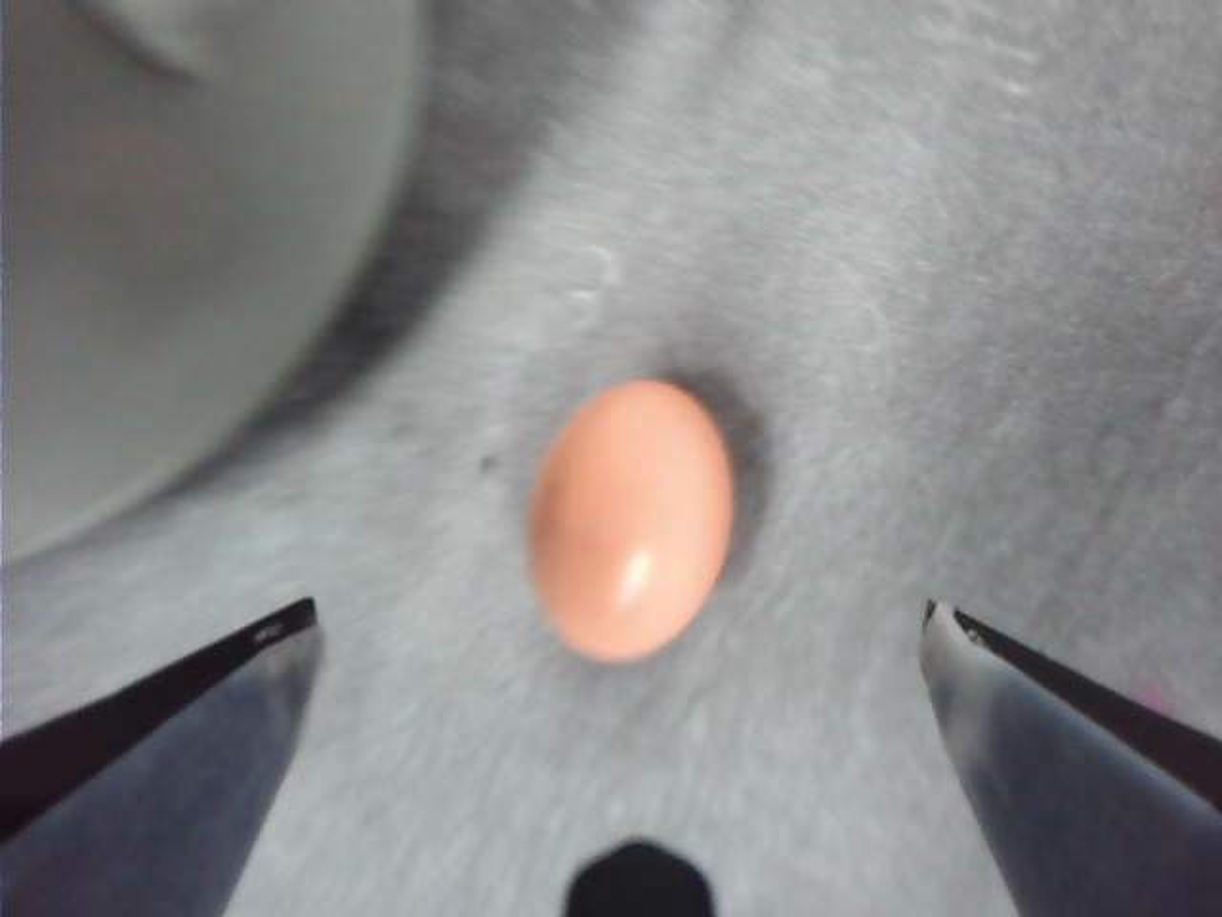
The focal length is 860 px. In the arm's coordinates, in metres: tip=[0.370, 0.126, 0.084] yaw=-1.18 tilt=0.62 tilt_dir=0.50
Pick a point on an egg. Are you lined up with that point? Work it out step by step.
Egg: at (634, 486)
Where the gripper would land if it went straight down: (640, 633)
Gap right in the image ≈ 0.000 m
Gap up in the image ≈ 0.029 m
Image right, in the arm's axes = (cos(yaw), sin(yaw)) = (cos(-1.18), sin(-1.18)) = (0.381, -0.925)
Image up, in the arm's axes = (-sin(yaw), cos(yaw)) = (0.925, 0.381)
Move = gap right × image right + gap up × image up = 0.000 × (0.381, -0.925) + 0.029 × (0.925, 0.381) = (0.027, 0.011) m
New position = tip + move = (0.370, 0.126) + (0.027, 0.011) = (0.397, 0.137) m
Distance to move = √(0.027² + 0.011²) = 0.029 m
Lined up (within 0.02 m)? 0.029 ≥ 0.02, so no
